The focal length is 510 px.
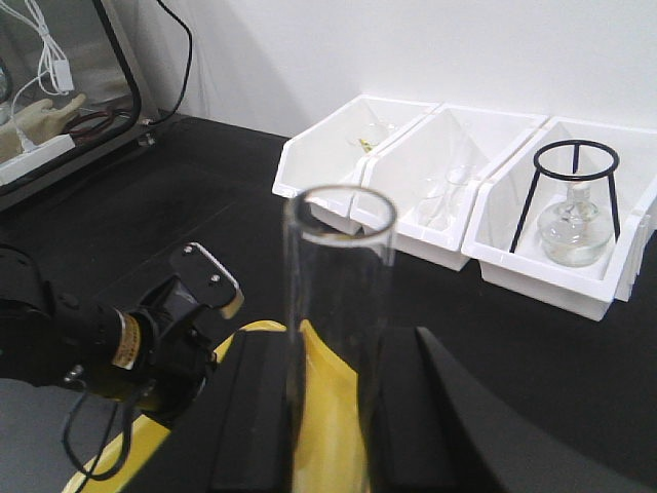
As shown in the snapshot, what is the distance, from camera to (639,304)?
1.720ft

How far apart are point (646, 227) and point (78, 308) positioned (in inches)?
19.30

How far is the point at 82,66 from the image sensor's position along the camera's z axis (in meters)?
1.018

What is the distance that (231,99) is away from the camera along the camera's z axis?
110.0cm

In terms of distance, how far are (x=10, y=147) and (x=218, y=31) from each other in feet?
1.557

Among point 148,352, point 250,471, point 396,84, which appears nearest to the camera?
point 250,471

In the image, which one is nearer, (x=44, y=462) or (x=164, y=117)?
(x=44, y=462)

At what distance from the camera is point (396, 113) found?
0.803 metres

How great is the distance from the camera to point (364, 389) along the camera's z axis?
9.3 centimetres

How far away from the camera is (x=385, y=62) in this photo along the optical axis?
779 millimetres

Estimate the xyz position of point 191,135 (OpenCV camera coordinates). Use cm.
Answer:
(-31.3, -21.9, 115.8)

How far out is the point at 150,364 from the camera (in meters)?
0.349

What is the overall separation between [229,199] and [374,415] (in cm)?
81.3

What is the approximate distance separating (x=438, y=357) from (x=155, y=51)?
1249mm

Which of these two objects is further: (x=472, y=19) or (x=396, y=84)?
(x=396, y=84)

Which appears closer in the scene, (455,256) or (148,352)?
(148,352)

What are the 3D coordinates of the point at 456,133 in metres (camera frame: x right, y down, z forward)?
(0.187, -0.143, 0.742)

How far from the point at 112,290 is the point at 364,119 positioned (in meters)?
0.470

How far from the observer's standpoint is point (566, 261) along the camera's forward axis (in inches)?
23.04

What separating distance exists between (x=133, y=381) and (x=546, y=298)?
0.414 m

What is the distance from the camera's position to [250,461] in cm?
7.5

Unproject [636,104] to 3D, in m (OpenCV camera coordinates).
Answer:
(0.351, -0.144, 0.582)

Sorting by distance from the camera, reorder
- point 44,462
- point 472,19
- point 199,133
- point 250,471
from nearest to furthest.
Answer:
point 250,471
point 44,462
point 472,19
point 199,133
